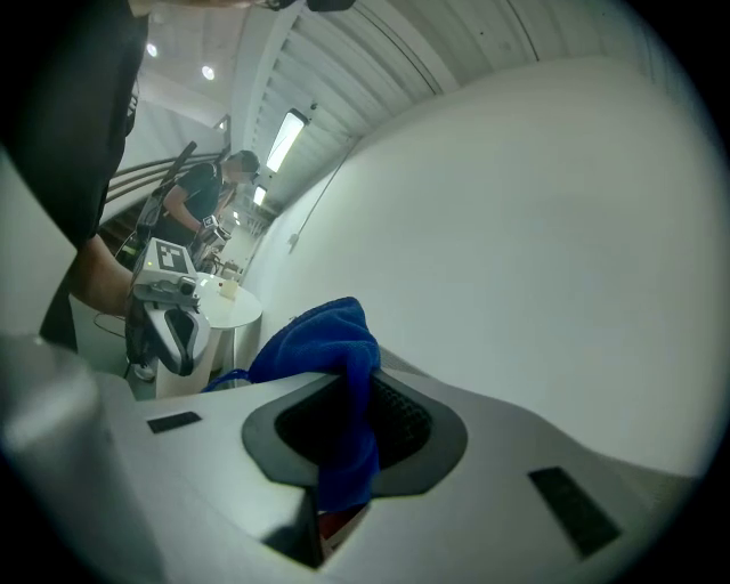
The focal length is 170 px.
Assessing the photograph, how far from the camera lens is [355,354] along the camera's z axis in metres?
0.100

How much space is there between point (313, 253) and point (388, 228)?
0.493m

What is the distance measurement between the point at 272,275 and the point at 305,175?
1.822m

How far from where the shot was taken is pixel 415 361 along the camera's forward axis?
281 mm

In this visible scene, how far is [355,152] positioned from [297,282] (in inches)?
47.08

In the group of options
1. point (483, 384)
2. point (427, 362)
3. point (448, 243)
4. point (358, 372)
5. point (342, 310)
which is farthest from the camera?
point (448, 243)

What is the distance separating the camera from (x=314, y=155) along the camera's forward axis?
182.7 centimetres

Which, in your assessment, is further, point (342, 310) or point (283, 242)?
point (283, 242)

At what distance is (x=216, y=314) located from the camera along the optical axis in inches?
27.23

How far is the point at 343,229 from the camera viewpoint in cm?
70.8

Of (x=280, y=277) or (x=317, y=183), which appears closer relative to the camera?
(x=280, y=277)

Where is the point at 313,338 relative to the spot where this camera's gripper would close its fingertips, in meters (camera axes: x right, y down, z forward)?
(-0.025, -0.018, 0.001)

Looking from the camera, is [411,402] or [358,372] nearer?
[411,402]

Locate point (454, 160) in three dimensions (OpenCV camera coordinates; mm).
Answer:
(271, -366, 401)

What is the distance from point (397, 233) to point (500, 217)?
0.255 meters

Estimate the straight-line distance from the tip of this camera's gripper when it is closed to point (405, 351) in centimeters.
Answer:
22.6

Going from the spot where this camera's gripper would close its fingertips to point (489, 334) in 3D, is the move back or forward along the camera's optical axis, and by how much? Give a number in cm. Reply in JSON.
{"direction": "forward", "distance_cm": 10.8}

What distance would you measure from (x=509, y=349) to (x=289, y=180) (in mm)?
3318

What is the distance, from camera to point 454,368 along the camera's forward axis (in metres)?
0.231

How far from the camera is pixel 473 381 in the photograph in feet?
0.666

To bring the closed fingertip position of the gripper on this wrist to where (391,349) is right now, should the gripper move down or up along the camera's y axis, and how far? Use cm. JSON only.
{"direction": "down", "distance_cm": 7.6}

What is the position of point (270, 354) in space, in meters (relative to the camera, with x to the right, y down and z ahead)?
(-0.063, 0.048, 0.105)

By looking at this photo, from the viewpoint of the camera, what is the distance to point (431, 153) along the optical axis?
0.491 m

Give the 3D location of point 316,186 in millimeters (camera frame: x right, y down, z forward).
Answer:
(-482, -1047, 1641)

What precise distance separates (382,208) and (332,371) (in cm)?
57.3

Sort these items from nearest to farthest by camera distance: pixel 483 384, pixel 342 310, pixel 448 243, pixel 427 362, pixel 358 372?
pixel 358 372 → pixel 342 310 → pixel 483 384 → pixel 427 362 → pixel 448 243

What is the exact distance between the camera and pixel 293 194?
2.899 metres
